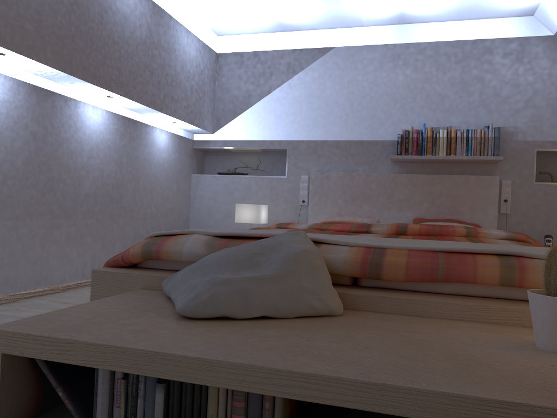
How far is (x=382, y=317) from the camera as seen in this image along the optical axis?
143 cm

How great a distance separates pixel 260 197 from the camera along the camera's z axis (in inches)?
189

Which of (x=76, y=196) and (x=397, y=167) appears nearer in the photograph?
(x=76, y=196)

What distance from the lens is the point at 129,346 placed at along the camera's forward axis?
3.34 feet

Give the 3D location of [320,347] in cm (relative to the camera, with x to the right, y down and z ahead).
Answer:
(9, 31, 108)

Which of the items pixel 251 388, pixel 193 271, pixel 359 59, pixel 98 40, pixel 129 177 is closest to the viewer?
pixel 251 388

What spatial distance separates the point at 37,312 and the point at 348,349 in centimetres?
213

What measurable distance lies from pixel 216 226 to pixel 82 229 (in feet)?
5.54

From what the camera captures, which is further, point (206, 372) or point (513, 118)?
point (513, 118)

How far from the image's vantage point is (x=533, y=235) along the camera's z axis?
411 cm

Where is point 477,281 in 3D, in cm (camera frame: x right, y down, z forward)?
(62, 23, 150)

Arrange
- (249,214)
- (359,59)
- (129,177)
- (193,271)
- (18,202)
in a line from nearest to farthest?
(193,271)
(18,202)
(129,177)
(249,214)
(359,59)

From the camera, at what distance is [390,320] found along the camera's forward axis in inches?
54.8

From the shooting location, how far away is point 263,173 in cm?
512

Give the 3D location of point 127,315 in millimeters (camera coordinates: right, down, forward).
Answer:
(-406, 288, 1298)

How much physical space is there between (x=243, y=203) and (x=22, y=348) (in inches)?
149

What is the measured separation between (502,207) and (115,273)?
11.5ft

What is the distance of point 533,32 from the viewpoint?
13.6ft

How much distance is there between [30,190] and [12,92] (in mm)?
585

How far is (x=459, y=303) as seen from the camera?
143 cm

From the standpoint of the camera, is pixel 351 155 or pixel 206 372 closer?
pixel 206 372

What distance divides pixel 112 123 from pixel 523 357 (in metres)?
3.35

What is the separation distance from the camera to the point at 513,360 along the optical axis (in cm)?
104
